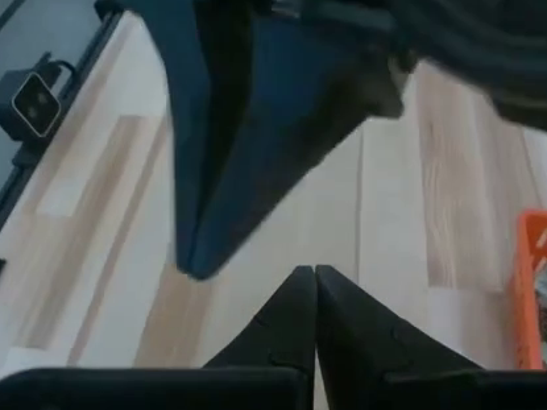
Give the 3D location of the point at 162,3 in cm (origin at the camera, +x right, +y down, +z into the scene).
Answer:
(-2.7, -4.8, 10.3)

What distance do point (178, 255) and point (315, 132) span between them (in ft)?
0.178

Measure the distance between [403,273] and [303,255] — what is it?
0.066 meters

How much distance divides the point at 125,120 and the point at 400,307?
0.933 feet

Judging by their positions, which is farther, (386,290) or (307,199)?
(307,199)

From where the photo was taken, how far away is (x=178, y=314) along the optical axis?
0.912ft

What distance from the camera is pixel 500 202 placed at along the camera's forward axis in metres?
0.300

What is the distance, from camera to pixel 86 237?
32.1 cm

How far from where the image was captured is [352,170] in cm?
33.0

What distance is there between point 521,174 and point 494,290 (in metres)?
0.098

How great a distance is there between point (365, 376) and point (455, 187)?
0.275m

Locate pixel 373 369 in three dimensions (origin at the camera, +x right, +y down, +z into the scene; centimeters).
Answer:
(1.4, 2.4, 6.1)

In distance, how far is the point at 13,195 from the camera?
0.352m

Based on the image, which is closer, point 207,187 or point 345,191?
point 207,187

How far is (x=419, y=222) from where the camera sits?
298 mm

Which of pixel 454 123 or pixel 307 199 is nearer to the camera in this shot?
pixel 307 199

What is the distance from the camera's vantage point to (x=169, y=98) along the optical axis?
11.9 cm

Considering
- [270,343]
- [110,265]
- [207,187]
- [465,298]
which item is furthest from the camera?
[110,265]

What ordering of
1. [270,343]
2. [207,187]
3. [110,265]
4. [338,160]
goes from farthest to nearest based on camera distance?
[338,160] → [110,265] → [207,187] → [270,343]

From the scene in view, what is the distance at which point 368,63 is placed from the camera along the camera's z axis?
3.56 inches

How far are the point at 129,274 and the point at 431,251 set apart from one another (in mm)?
207

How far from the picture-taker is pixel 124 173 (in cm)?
35.4

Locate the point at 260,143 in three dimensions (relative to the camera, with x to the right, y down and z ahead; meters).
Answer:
(-0.003, -0.016, 0.110)
